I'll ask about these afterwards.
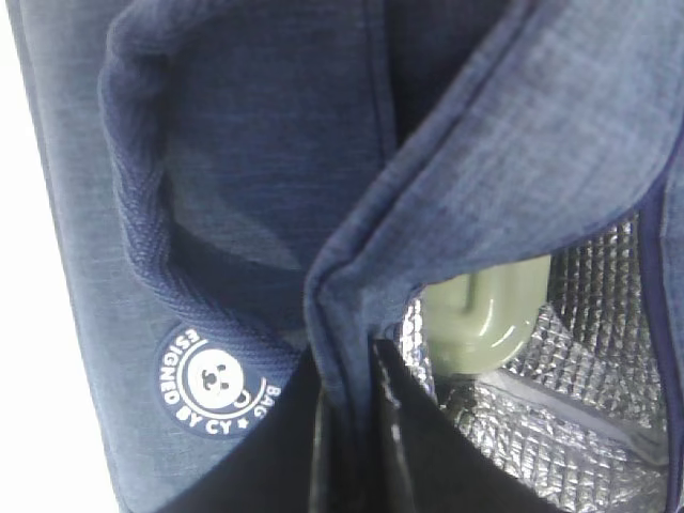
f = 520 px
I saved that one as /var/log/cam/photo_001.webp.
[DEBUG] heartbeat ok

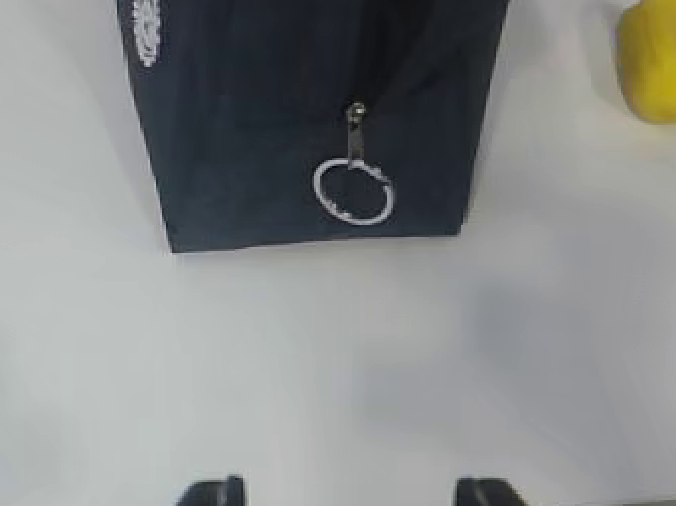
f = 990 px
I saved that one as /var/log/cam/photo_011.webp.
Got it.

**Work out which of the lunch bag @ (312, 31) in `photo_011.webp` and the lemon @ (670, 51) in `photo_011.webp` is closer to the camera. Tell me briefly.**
The lunch bag is closer to the camera.

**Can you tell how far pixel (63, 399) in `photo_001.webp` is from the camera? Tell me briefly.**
23.5 centimeters.

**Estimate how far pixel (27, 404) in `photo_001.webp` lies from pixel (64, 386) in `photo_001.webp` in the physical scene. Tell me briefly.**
About 1.6 centimeters, straight-line.

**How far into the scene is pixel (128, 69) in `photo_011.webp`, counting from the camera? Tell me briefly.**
Maybe 41.9 centimeters.

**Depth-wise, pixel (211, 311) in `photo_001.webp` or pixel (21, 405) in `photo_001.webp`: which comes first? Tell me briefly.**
Looks like pixel (211, 311) in `photo_001.webp`.

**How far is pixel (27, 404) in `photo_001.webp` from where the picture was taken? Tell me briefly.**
Maybe 23.0 centimeters.

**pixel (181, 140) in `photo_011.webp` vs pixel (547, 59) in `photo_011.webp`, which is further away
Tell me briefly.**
Pixel (547, 59) in `photo_011.webp` sits farther back.

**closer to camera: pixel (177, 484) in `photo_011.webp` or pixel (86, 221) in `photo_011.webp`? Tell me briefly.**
Going with pixel (177, 484) in `photo_011.webp`.

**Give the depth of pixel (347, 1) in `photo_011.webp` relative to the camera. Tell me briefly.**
It's roughly 30.5 centimeters from the lens.

